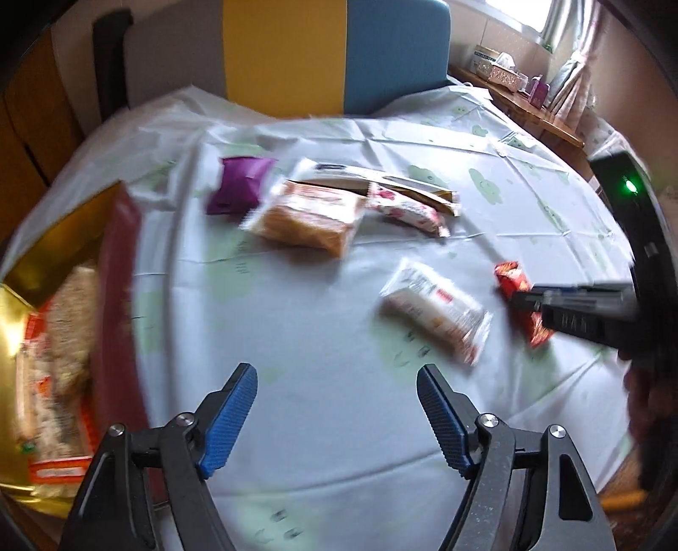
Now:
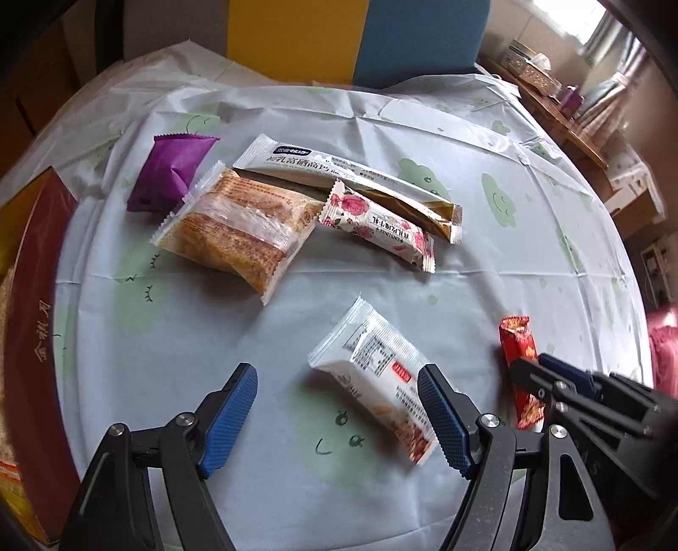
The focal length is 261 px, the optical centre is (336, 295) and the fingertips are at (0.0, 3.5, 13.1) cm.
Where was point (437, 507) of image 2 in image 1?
[498, 406]
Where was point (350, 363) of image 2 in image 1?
[410, 290]
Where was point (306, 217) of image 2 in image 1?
[358, 205]
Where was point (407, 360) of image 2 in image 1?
[447, 287]
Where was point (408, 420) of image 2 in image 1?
[457, 326]
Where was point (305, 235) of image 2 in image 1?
[360, 216]
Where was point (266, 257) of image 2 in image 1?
[341, 229]
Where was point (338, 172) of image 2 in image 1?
[369, 178]
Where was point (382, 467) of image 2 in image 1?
[448, 371]
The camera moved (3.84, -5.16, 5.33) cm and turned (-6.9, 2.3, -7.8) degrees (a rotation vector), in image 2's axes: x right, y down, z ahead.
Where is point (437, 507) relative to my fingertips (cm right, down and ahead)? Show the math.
Same point in image 1: (498, 406)
Lens distortion: too large to triangulate
Estimated depth ≈ 11.1 cm
Right of the camera ≈ 6.2 cm
Down from the camera ≈ 12.9 cm
Offset = (right, down, depth) − fingertips = (6.2, 12.9, 11.1) − (0.0, 3.5, 13.1) = (6.2, 9.4, -2.0) cm
Is that point where the fingertips would close? no
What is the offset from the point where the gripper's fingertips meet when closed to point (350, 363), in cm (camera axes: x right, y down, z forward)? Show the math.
Same point in image 1: (410, 290)
Lens distortion: small
Corrected for the turn = (410, 290) rotated by (6.9, -2.3, 7.8) degrees = (401, 268)
Parallax in y = 268 − 363 = -95 px
Pixels from centre = 268 − 295 = -27 px
Depth = (focal length × move down − pixels from centre × move ahead) ÷ parallax = (261 × (-5.16) − (-27) × 5.33) ÷ (-95) = (-1346.76 − (-143.91)) ÷ (-95) = -1202.85 ÷ (-95) = 12.7 cm
Right of the camera = (x − centre x) × depth ÷ focal length = (350 − 336) × 12.7 ÷ 261 = 0.7 cm
Down from the camera = (y − centre y) × depth ÷ focal length = (363 − 295) × 12.7 ÷ 261 = 3.3 cm
Offset = (right, down, depth) − fingertips = (0.7, 3.3, 12.7) − (0.0, 3.5, 13.1) = (0.7, -0.2, -0.4) cm
Is that point where the fingertips would close? yes
